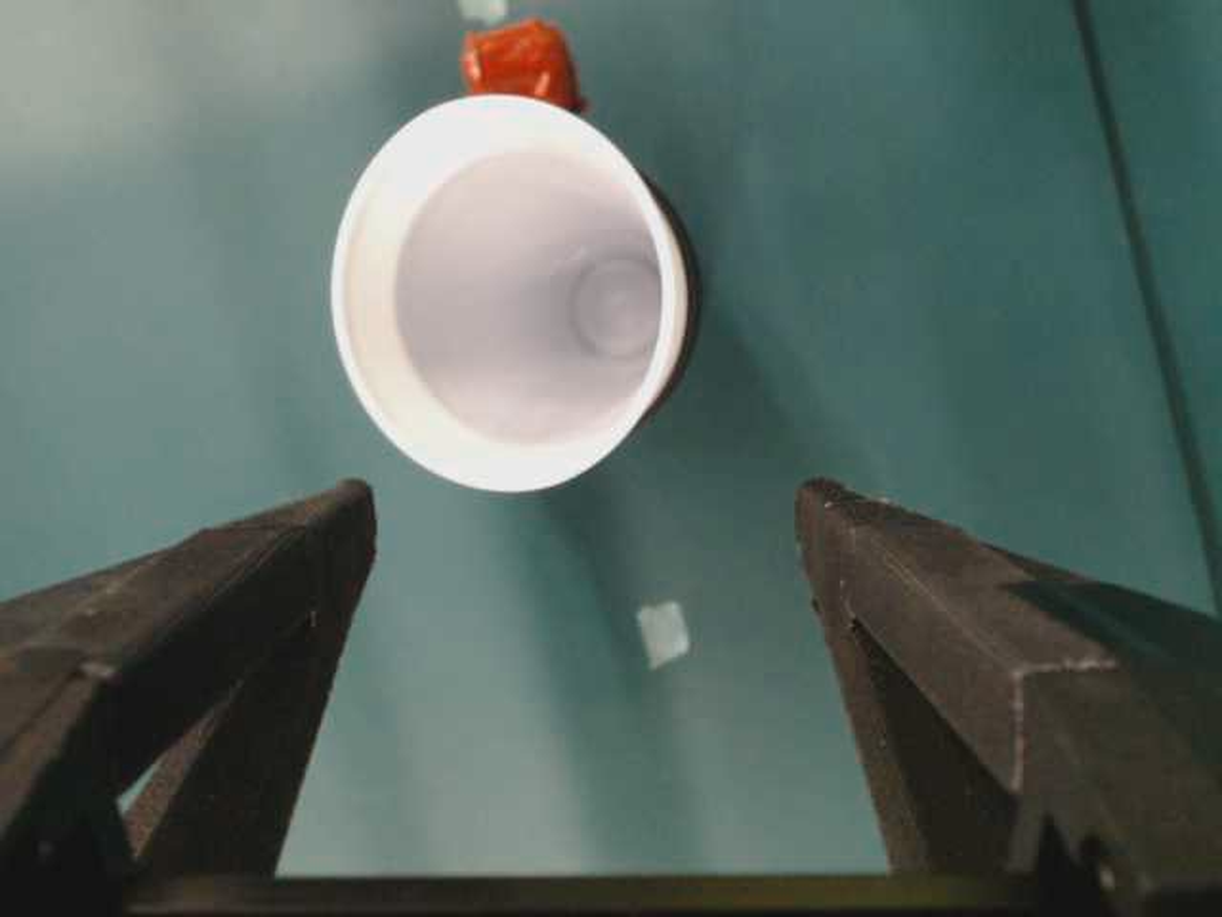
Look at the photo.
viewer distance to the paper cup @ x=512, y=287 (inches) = 12.0
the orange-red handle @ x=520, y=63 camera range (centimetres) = 26.2
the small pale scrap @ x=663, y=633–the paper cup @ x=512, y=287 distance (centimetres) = 10.7
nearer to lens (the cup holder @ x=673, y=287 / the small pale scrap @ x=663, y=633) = cup holder
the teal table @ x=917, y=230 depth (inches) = 13.0
